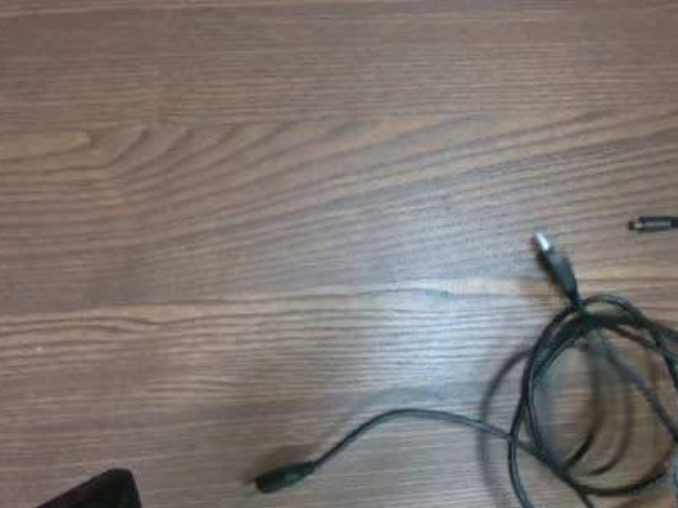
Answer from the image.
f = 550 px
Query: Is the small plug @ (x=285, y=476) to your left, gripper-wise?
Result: yes
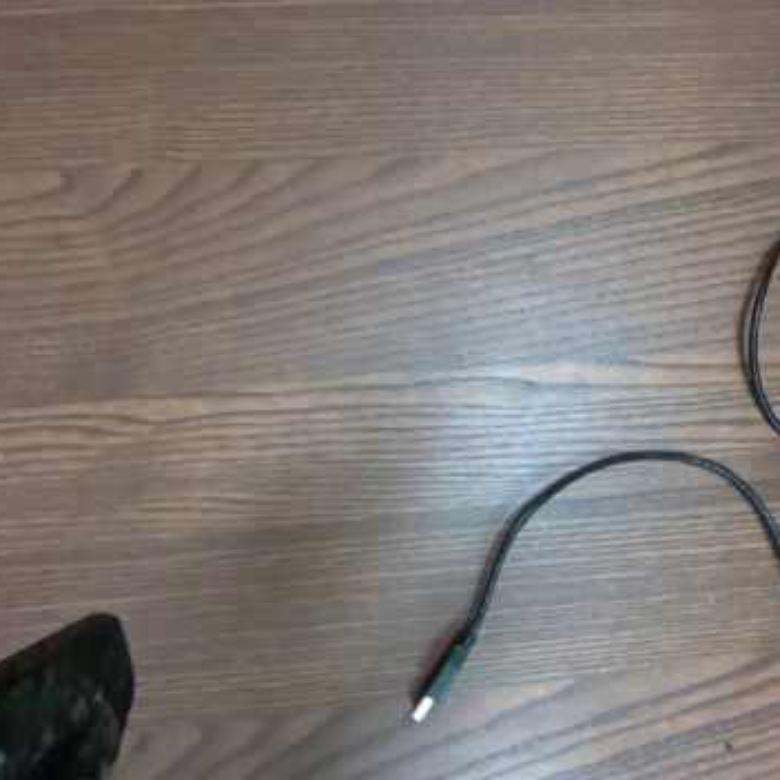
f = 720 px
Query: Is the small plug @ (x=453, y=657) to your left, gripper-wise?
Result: yes
